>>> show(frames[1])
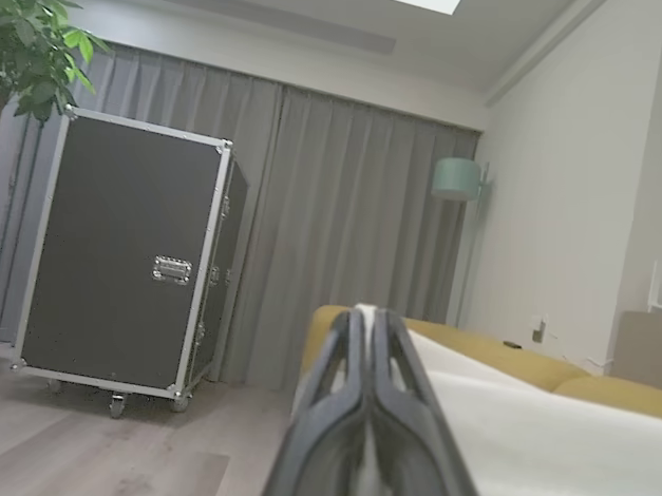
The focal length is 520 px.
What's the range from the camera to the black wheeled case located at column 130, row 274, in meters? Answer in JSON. {"answer_m": 2.22}
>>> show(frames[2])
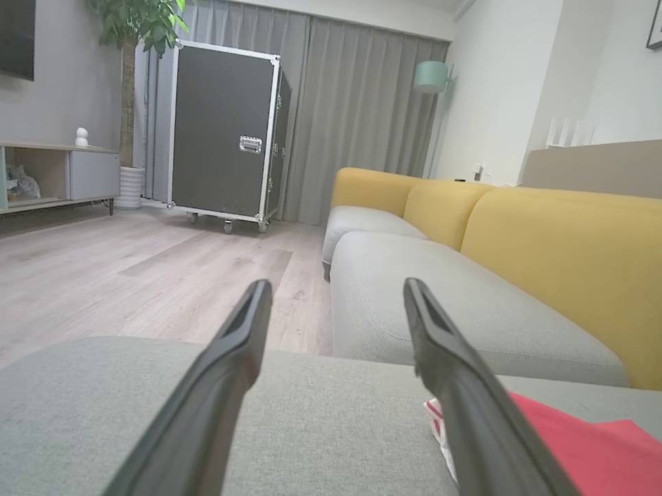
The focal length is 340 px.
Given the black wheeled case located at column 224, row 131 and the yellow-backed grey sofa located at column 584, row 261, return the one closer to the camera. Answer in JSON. {"answer": "yellow-backed grey sofa"}
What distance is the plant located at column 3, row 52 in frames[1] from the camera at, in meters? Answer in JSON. {"answer_m": 2.40}
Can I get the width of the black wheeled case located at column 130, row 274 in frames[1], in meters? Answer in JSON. {"answer_m": 0.72}
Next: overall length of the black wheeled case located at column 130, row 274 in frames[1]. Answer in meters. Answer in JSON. {"answer_m": 1.16}
